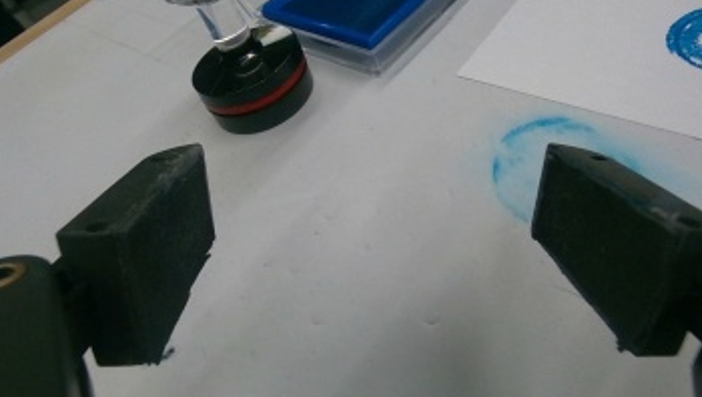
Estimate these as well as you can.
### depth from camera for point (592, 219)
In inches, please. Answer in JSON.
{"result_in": 3}

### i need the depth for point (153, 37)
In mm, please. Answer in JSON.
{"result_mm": 290}

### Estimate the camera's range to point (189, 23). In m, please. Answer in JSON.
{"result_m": 0.29}

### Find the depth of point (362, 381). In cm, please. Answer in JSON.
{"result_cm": 12}

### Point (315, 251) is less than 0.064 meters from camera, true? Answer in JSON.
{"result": false}

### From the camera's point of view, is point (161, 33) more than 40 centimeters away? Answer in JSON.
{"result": false}

